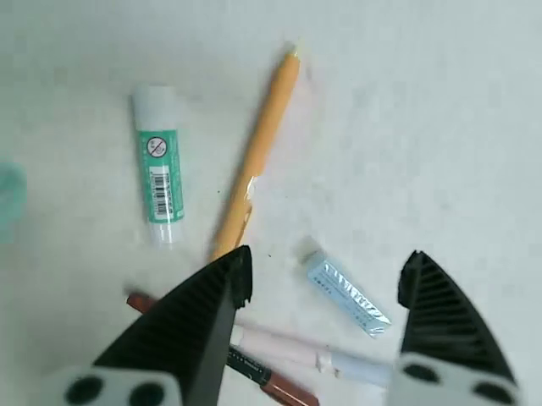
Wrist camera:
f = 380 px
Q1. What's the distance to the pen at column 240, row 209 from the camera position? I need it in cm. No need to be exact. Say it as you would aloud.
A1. twenty-one centimetres

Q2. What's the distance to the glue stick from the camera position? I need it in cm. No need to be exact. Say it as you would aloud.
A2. twenty centimetres

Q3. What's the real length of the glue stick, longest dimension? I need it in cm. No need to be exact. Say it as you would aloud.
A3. nine centimetres

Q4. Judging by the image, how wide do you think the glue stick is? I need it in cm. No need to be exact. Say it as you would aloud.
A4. two centimetres

